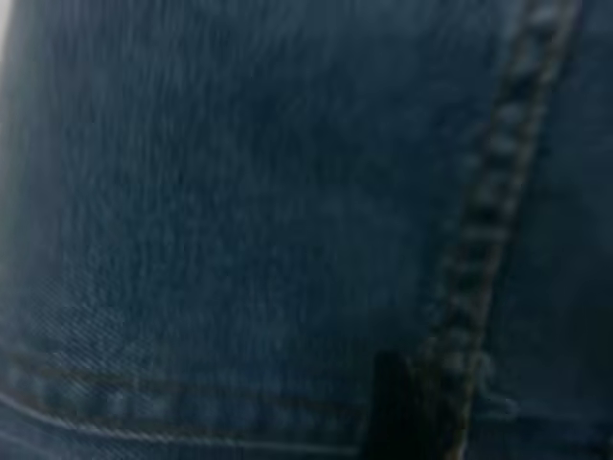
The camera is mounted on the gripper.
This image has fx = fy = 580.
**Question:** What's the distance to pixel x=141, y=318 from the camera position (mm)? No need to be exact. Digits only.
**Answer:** 128

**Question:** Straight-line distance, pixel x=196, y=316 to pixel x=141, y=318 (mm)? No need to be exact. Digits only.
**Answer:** 12

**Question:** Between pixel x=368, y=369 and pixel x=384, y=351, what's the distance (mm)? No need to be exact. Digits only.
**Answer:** 6

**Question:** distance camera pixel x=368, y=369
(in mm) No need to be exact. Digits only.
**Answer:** 127

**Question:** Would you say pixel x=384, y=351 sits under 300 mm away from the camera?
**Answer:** Yes.

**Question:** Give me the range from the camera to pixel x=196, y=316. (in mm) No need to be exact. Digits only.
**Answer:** 128

